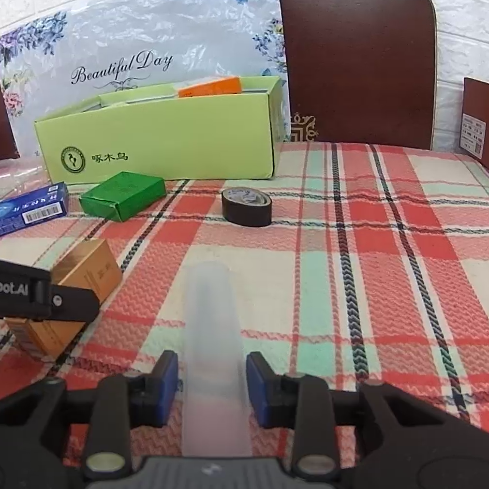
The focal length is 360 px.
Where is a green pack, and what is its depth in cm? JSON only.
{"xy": [125, 195], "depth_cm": 31.1}
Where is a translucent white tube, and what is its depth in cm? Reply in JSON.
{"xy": [215, 402], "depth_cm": 12.1}
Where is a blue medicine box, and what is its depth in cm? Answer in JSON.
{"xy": [46, 203], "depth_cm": 32.8}
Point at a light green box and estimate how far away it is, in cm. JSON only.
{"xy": [143, 129], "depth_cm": 34.5}
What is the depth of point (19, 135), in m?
0.555
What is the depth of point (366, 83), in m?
0.396
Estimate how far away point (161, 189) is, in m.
0.335
